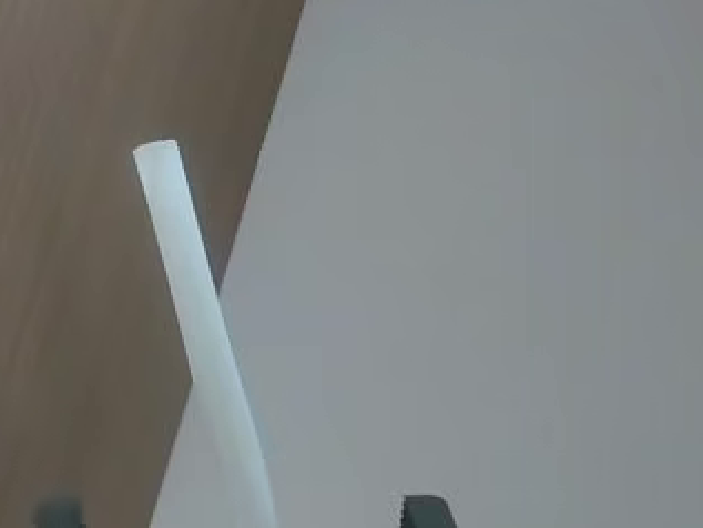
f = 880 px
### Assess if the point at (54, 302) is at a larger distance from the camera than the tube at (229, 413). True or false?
True

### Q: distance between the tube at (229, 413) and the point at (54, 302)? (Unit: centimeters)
Between the tube at (229, 413) and the point at (54, 302), the distance is 47.8 cm.

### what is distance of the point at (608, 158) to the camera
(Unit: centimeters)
The point at (608, 158) appears at a camera distance of 83.8 cm.

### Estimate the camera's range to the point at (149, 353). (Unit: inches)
The camera sees the point at (149, 353) at a depth of 30.2 in.

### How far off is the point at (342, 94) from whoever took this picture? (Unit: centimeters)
From where the picture was taken, the point at (342, 94) is about 90.6 cm away.

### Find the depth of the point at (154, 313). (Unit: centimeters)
The point at (154, 313) lies at roughly 76.0 cm from the camera.

